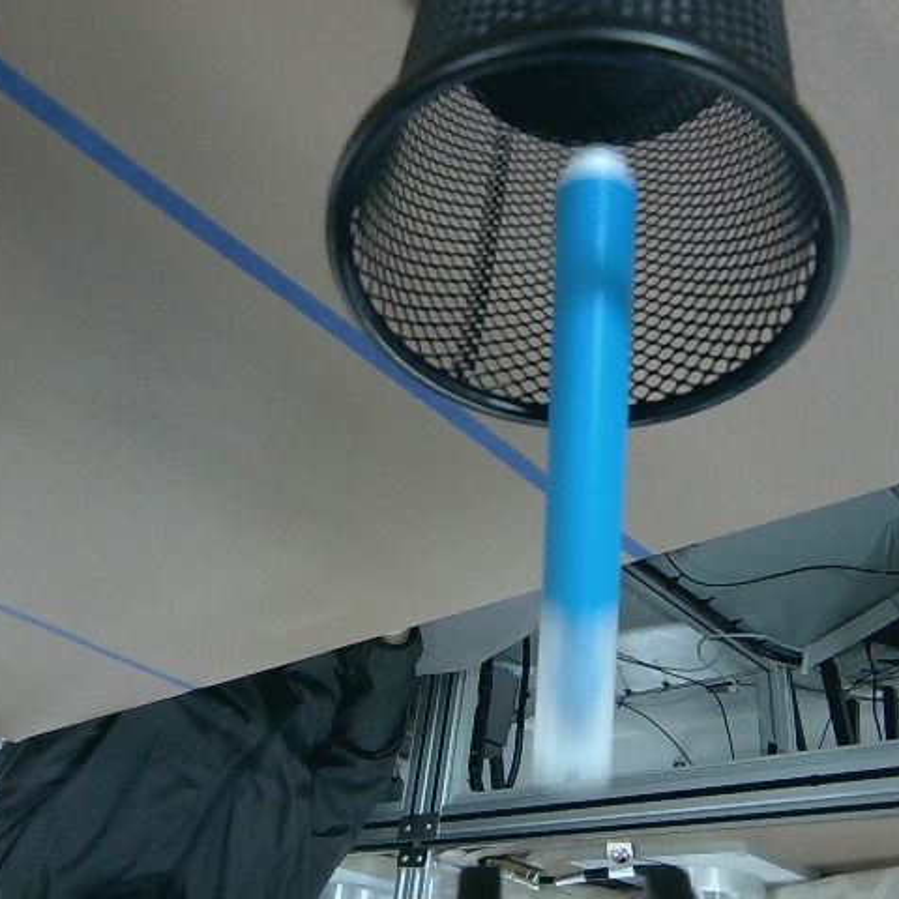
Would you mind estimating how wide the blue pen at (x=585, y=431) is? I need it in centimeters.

1.2 cm.

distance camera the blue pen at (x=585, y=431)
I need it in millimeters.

136 mm.

